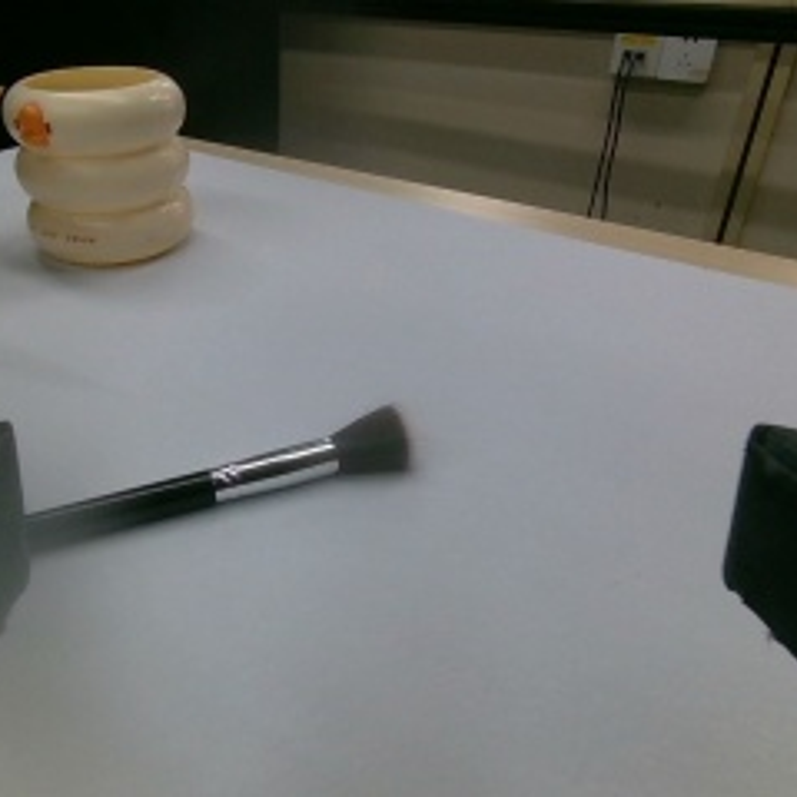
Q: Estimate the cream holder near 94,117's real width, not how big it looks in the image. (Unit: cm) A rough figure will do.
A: 9 cm.
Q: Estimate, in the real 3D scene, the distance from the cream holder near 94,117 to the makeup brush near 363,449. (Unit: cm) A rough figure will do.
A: 24 cm.
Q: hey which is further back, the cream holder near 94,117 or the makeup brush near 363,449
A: The cream holder.
